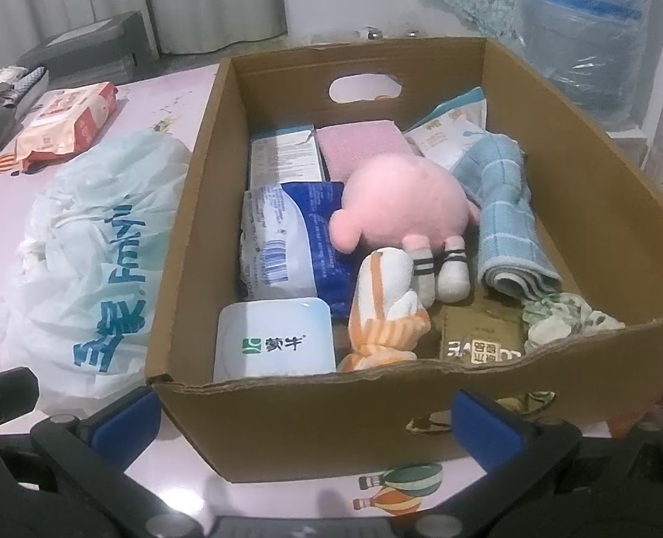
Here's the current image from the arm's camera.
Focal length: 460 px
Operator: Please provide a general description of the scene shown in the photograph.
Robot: An open brown cardboard box rests on a light-coloured table and holds a pink plush toy, cloths, and several packaged items. A white plastic bag with blue lettering lies to the left of the box, with a red and white packet behind it. Black gripper jaws with blue pads are visible along the lower edge of the image.
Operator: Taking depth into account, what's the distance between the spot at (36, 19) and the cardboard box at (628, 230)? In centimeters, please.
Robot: 291.4
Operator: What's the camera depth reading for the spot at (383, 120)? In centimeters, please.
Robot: 47.4
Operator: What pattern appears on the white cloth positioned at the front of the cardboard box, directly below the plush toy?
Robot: The cloth has orange stripes.
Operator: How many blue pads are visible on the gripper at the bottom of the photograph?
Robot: Two blue pads are visible on the gripper.
